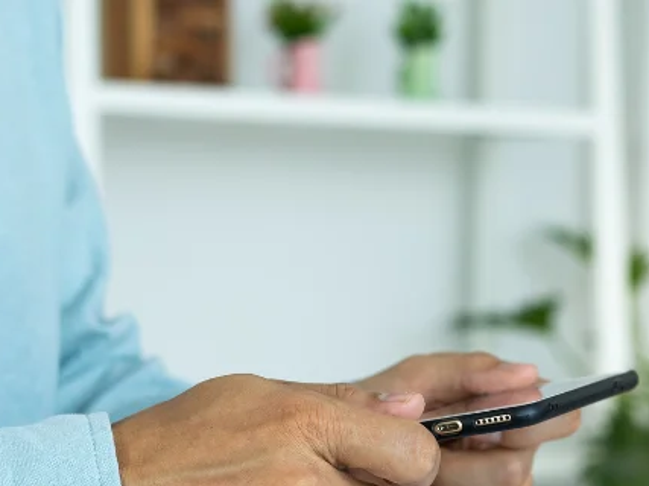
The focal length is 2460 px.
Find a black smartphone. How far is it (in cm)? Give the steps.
Pixel: (523, 406)
Opposite edges: (424, 426), (637, 380)
Apparent span = √((637 − 424)² + (426 − 380)²) = 218 px
Physical span ≈ 7.3 cm
Depth = focal length × physical span ÷ apparent span = 2460 × 7.3 ÷ 218 = 82.4 cm
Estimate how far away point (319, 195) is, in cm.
237.0
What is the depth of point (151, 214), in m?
2.282
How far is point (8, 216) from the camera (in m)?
1.029
